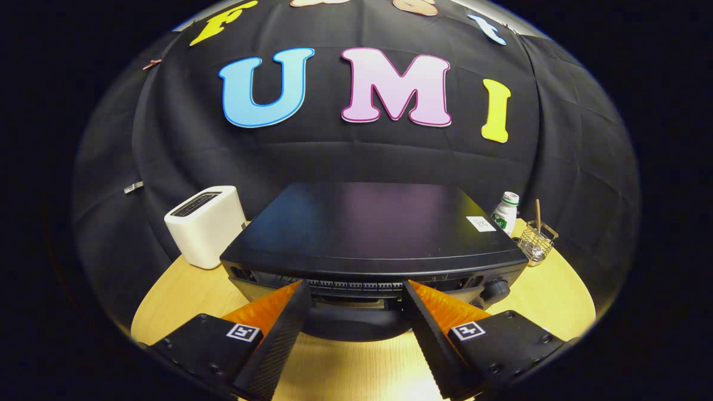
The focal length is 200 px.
**Is the bottle at (506, 212) less than 48 cm out from the lens? Write 1 for yes and 0 for no.**
1

**distance camera the knob at (497, 288)
(Unit: centimeters) Round it. Number only.**
15

**Tell me if point (419, 273) is farther away than point (269, 111). Write 1 for yes and 0 for no.**
0

**Which lies at the greater depth: point (328, 173) or point (274, 316)?**
point (328, 173)

**Would you say point (415, 114) sits under 100 cm away from the camera? Write 1 for yes and 0 for no.**
1

**In three-dimensional space, how far apart are point (269, 111) and point (517, 178)? (Unit: centimeters) Round it. Number only.**
105

**If I drew a straight line from the knob at (497, 288) to the bottle at (506, 212), how long would it be? (Unit: centimeters) Round it. Number only.**
25

**Given point (517, 178) and point (266, 240), return the one closer to the camera.**
point (266, 240)

